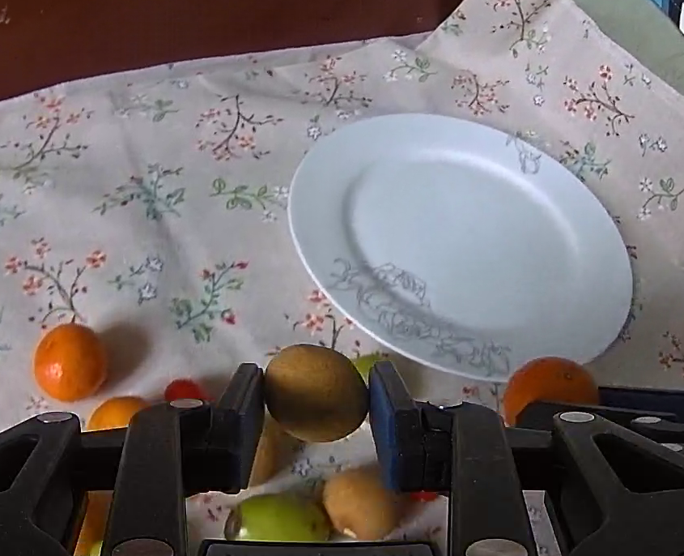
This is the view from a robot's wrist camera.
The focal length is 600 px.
Input: I'd like to know the distance between the brown kiwi located at (315, 392) and the point at (565, 39). Reply in plain English.
Output: Going straight from the brown kiwi located at (315, 392) to the point at (565, 39) covers 38 centimetres.
Input: I'd like to know the distance between the white plate located at (461, 247) and the green fruit located at (280, 519). Reply in plain English.
Output: Going straight from the white plate located at (461, 247) to the green fruit located at (280, 519) covers 19 centimetres.
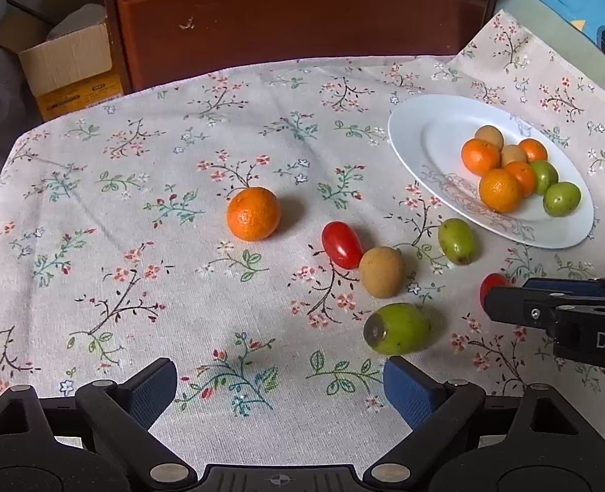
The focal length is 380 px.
Input: I'd like to know the distance between the cardboard box located at (70, 69) and the brown fruit located at (381, 272). Reply in plain English.
Output: Going straight from the cardboard box located at (70, 69) to the brown fruit located at (381, 272) covers 46 centimetres.
Input: I'd like to know the distance between the white plate located at (411, 145) and the point at (177, 245). Reply in plain English.
Output: Going straight from the white plate located at (411, 145) to the point at (177, 245) covers 20 centimetres.
